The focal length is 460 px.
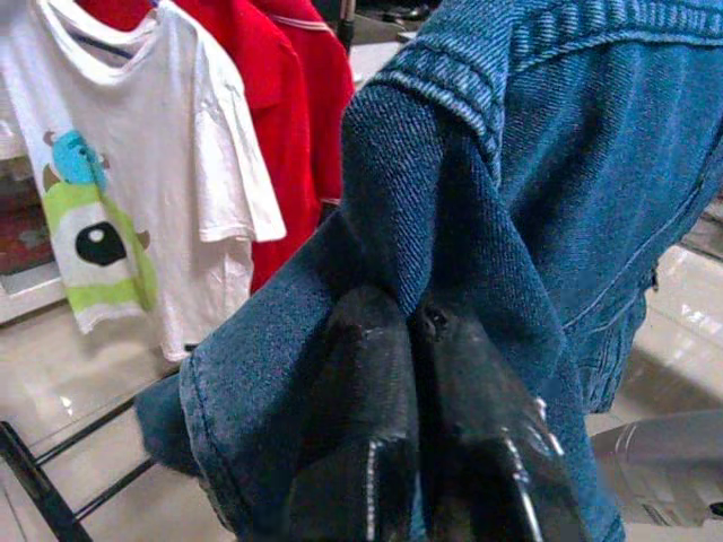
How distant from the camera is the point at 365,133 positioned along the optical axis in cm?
8.0

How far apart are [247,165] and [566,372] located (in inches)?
20.99

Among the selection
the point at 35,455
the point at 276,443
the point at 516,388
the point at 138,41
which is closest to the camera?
the point at 516,388

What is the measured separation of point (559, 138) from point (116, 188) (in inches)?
26.14

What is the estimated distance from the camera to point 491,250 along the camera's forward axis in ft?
0.297

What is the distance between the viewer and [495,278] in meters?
0.093

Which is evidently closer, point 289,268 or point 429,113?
point 429,113

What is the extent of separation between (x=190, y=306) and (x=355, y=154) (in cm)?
74.7

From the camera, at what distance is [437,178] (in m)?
0.084

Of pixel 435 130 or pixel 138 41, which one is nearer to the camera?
pixel 435 130

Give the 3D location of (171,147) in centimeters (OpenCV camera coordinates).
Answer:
(-25.0, -16.1, 58.6)

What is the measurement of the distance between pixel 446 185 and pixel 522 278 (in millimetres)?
26

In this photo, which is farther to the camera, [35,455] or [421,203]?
[35,455]

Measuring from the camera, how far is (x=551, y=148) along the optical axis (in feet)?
0.331

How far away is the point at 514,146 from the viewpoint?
9.9cm

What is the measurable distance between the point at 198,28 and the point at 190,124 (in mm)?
113

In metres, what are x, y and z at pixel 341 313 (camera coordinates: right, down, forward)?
(-0.004, 0.007, 0.081)

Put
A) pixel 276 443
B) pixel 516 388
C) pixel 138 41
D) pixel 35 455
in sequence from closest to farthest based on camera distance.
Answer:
1. pixel 516 388
2. pixel 276 443
3. pixel 138 41
4. pixel 35 455

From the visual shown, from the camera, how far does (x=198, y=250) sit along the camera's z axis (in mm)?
700

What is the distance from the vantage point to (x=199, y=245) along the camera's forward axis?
27.33 inches

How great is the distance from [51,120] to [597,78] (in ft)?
2.170

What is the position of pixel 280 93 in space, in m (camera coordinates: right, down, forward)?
(-0.109, -0.233, 0.590)

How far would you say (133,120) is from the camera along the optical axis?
22.22 inches
